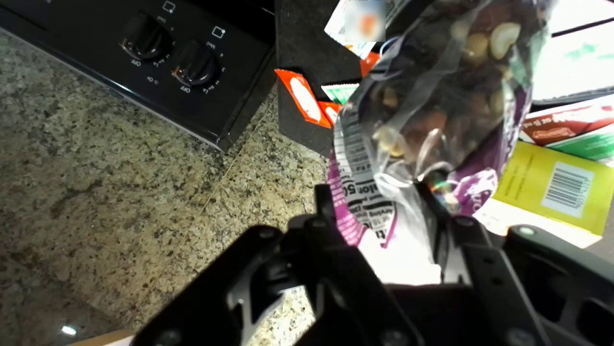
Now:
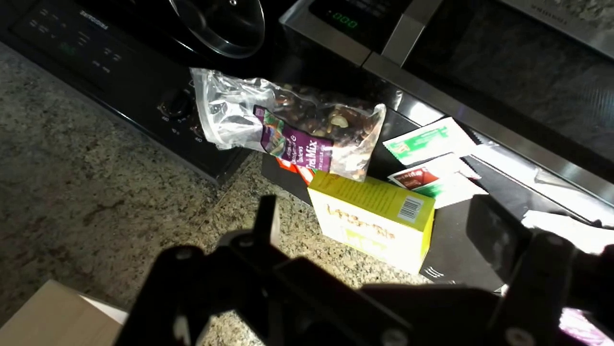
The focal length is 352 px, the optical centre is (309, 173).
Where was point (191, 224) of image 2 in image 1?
[193, 205]
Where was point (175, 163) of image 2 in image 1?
[164, 124]
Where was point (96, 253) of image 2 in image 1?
[72, 253]
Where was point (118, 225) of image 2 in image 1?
[97, 214]
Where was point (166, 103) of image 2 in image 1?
[130, 37]
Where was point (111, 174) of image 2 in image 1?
[81, 146]
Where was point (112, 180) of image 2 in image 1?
[83, 154]
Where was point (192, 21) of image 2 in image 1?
out of view
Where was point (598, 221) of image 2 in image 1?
out of view
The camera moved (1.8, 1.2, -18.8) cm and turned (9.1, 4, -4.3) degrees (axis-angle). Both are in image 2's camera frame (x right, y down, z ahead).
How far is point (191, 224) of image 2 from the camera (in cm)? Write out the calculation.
Match in image 1: (193, 205)
Lens distortion: small
Without the rotation = (193, 205) rotated by (-9.1, -4, 4.3) degrees = (157, 254)
Parallax in x = 157 − 191 = -34 px
Pixels from centre = 157 − 309 = -152 px
Depth = (focal length × move right − pixels from centre × move ahead) / parallax = (352 × 1.8 − (-152) × (-18.8)) / (-34) = (633.6 − 2857.6) / (-34) = -2224 / (-34) = 65.4 cm
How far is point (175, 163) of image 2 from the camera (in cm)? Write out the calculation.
Match in image 1: (164, 124)
Lens distortion: small
Without the rotation = (164, 124) rotated by (-9.1, -4, 4.3) degrees = (138, 168)
Parallax in x = 138 − 175 = -37 px
Pixels from centre = 138 − 309 = -171 px
Depth = (focal length × move right − pixels from centre × move ahead) / parallax = (352 × 1.8 − (-171) × (-18.8)) / (-37) = (633.6 − 3214.8) / (-37) = -2581.2 / (-37) = 69.8 cm
